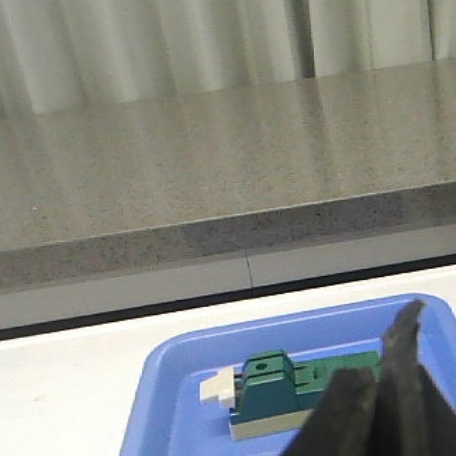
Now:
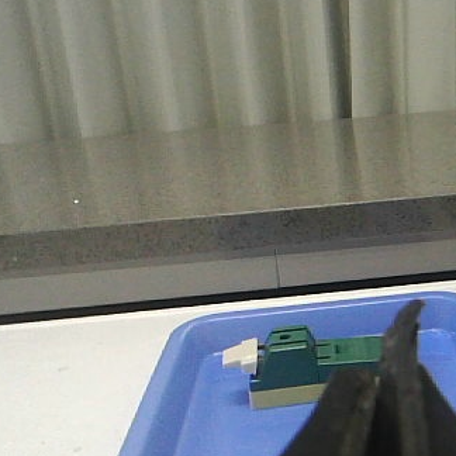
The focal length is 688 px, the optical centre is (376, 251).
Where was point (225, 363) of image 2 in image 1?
[203, 398]
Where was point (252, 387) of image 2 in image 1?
[232, 420]
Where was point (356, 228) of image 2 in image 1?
[327, 226]
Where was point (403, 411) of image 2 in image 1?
on the gripper
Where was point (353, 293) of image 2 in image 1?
[328, 293]
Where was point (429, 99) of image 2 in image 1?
[395, 48]
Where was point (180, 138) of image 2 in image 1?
[138, 113]
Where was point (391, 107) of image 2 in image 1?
[357, 64]
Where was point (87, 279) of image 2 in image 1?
[55, 294]
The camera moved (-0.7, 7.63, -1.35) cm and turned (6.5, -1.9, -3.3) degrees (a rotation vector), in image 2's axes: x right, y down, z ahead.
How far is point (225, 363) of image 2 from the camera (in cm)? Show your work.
In image 1: (203, 398)
Lens distortion: small
With the camera's turn undone = (203, 398) rotated by (-6.5, 1.9, 3.3) degrees = (212, 470)
Parallax in y = 470 - 363 = 107 px
Pixels from centre = 470 - 251 = 219 px
Depth = (focal length * move down - pixels from centre * move ahead) / parallax = (688 * 7.63 - 219 * (-1.35)) / 107 = (5249.44 - (-295.65)) / 107 = 5545.09 / 107 = 51.8 cm
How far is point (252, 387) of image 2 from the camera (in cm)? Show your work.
In image 1: (232, 420)
Lens distortion: small
With the camera's turn undone = (232, 420) rotated by (-6.5, 1.9, 3.3) degrees = (239, 496)
Parallax in y = 496 - 387 = 109 px
Pixels from centre = 496 - 251 = 245 px
Depth = (focal length * move down - pixels from centre * move ahead) / parallax = (688 * 7.63 - 245 * (-1.35)) / 109 = (5249.44 - (-330.75)) / 109 = 5580.19 / 109 = 51.2 cm
